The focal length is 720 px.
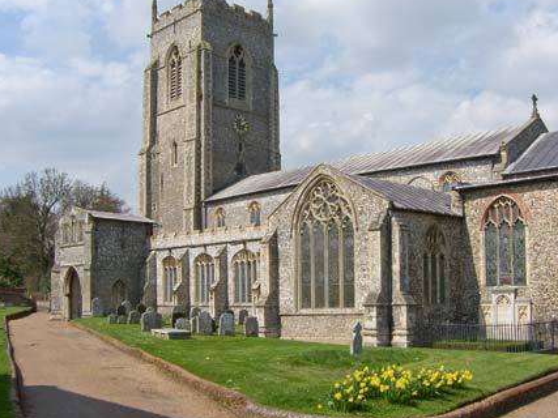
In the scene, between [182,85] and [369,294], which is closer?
[369,294]

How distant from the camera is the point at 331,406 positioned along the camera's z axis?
12723mm

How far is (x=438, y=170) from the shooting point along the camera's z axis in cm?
3623

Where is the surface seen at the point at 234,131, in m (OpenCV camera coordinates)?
(-3.30, -5.78, 53.98)

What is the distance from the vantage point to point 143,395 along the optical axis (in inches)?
613

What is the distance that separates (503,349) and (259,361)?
8.47 m

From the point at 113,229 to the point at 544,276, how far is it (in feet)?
88.6

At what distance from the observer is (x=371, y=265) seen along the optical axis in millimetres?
25859

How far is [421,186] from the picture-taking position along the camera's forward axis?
3707cm

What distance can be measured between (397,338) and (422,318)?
1.58m

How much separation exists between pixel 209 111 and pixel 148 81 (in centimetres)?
787

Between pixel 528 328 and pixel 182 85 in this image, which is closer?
pixel 528 328

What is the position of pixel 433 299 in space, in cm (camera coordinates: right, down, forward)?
(575, 339, 2699)

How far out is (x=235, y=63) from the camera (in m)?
55.5

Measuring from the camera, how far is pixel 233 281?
3854 centimetres

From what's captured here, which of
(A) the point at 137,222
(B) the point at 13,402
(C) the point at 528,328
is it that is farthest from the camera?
(A) the point at 137,222

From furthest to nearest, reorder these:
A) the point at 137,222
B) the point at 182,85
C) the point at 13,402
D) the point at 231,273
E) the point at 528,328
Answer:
the point at 182,85 > the point at 137,222 > the point at 231,273 > the point at 528,328 > the point at 13,402

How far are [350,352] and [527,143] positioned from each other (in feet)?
59.6

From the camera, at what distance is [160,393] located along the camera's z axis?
15820 millimetres

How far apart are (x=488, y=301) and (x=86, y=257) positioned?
985 inches

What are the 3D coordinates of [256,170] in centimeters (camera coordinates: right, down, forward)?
(-169, -293, 5513)

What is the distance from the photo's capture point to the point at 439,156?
121ft

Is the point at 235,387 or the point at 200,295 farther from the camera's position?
the point at 200,295
